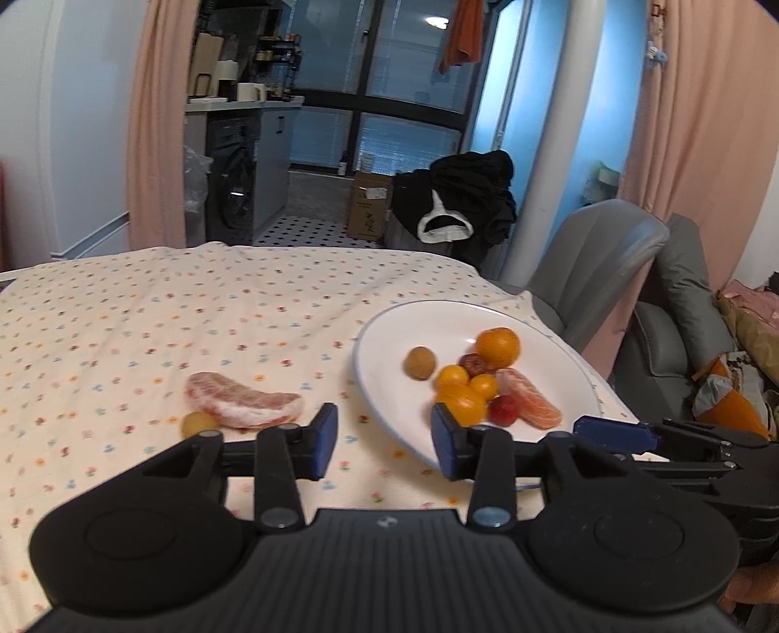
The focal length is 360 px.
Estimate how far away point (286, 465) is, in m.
0.080
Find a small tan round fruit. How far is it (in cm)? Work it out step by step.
Position in the image: (420, 361)
Opposite edges: (413, 378), (427, 348)
Apparent size = √((427 − 413)² + (378 − 348)²) = 33 px
Real size ≈ 2.7 cm
Distance = focal length × real size ÷ apparent size = 360 × 2.7 ÷ 33 = 29.5 cm
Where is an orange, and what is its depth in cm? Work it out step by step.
Position in the image: (499, 345)
Opposite edges: (484, 330), (513, 362)
Apparent size = √((513 − 484)² + (362 − 330)²) = 43 px
Real size ≈ 3.8 cm
Distance = focal length × real size ÷ apparent size = 360 × 3.8 ÷ 43 = 31.8 cm
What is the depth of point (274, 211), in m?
2.404
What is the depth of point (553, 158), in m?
1.045
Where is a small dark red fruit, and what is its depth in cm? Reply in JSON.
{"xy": [504, 409], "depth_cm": 26.2}
